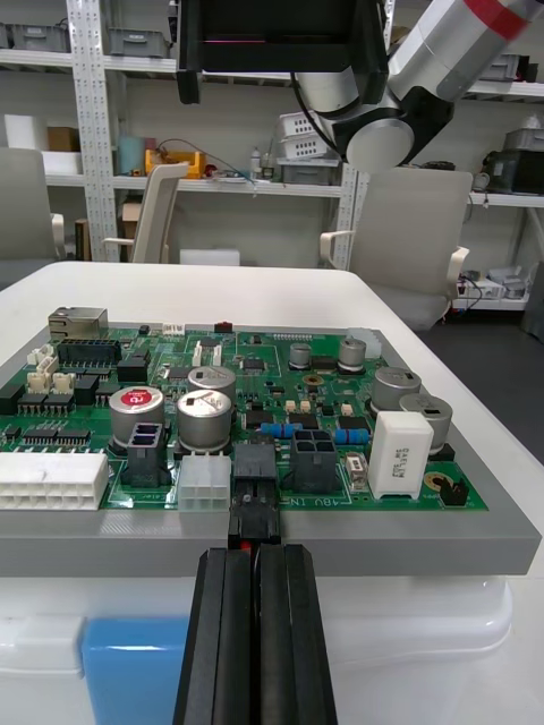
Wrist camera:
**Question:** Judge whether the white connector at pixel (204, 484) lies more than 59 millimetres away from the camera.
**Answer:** yes

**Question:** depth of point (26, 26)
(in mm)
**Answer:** 2237 millimetres from the camera.

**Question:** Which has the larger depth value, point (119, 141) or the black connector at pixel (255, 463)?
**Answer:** Point (119, 141) is further away.

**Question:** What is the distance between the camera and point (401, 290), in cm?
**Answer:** 190.4 centimetres or so.

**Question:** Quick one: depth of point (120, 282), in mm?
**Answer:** The depth is 888 millimetres.

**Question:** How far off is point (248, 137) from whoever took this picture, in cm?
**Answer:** It's about 291.4 centimetres away.

